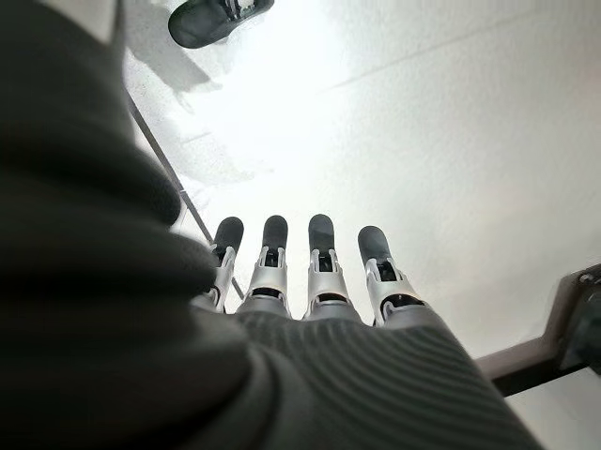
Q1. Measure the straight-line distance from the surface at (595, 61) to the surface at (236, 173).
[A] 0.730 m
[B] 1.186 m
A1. A

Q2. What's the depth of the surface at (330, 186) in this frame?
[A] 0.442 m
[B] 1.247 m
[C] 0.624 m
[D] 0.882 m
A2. C

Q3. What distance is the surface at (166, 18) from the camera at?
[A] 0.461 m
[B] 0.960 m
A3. A

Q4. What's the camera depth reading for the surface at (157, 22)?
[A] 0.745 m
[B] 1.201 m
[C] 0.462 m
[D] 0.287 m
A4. C

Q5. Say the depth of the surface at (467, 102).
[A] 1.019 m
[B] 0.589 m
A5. B

